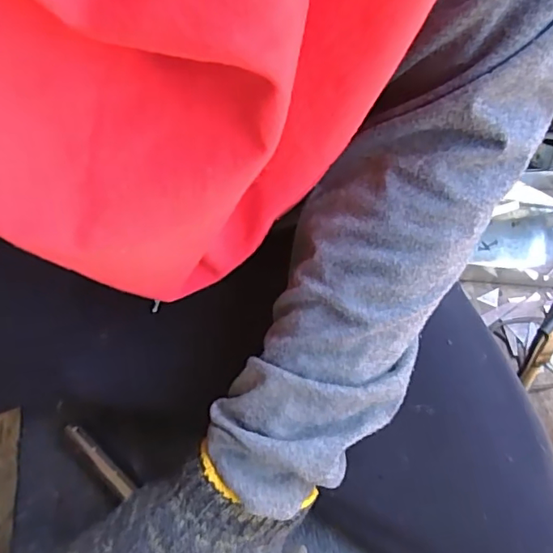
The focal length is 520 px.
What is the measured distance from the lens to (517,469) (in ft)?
0.96

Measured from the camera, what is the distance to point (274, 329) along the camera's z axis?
0.27 m

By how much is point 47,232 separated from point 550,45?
20.3cm

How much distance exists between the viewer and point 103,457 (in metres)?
0.38

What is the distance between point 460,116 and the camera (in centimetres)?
20.6

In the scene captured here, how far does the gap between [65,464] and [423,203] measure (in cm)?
31.2

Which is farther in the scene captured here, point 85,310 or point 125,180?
point 85,310

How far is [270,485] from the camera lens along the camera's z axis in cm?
25.6

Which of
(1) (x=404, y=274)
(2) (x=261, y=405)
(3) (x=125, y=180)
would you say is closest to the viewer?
(3) (x=125, y=180)

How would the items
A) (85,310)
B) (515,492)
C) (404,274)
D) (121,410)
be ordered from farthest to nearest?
(121,410), (85,310), (515,492), (404,274)

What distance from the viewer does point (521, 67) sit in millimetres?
190

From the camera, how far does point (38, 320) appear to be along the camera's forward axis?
1.149 ft

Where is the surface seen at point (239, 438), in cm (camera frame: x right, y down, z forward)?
(-1.5, 7.9, 25.3)

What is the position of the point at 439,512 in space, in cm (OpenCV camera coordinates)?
(9.9, 14.3, 29.0)

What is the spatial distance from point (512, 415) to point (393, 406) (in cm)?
9.9

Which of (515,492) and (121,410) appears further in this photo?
(121,410)

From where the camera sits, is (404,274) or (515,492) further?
(515,492)

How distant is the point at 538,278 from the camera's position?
0.98 meters

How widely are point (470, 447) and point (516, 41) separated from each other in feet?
0.75

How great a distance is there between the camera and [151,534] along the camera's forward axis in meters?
0.26

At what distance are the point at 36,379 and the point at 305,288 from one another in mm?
196

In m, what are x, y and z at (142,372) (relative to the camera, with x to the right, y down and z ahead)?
(-0.088, 0.069, 0.383)

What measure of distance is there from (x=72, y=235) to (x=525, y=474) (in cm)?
27.9
